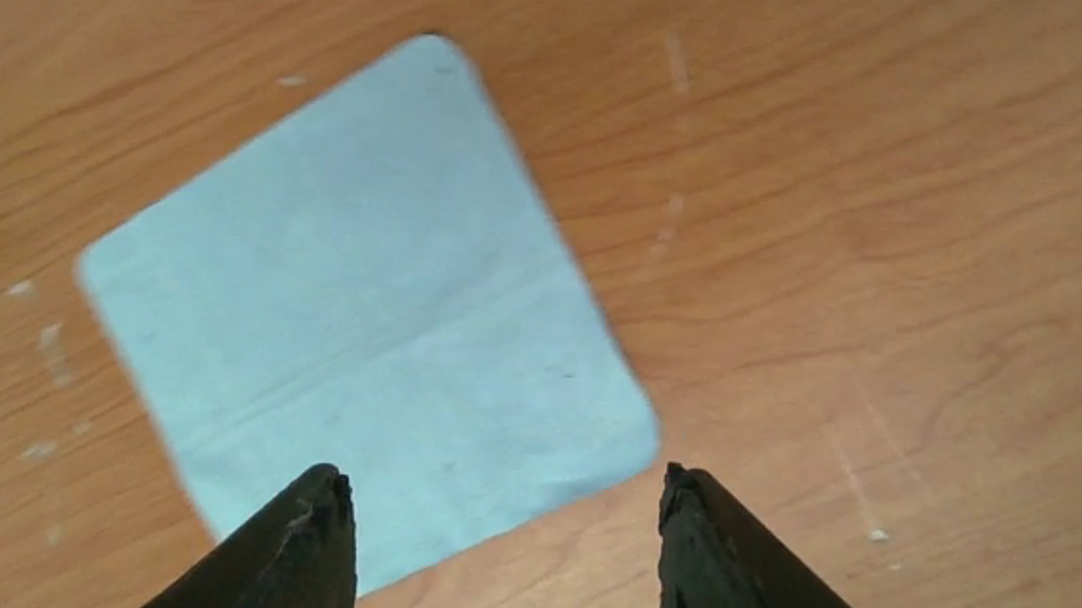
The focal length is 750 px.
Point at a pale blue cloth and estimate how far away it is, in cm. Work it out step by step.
Position in the image: (360, 298)
Edge pixels: (257, 140), (469, 545)
Apparent span = √((469 − 257)² + (545 − 140)²) = 457 px
Physical span ≈ 13.3 cm
Depth = focal length × physical span ÷ apparent span = 750 × 13.3 ÷ 457 = 21.8 cm
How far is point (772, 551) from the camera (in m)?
0.069
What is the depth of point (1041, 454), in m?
0.183
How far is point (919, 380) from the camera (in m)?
0.188
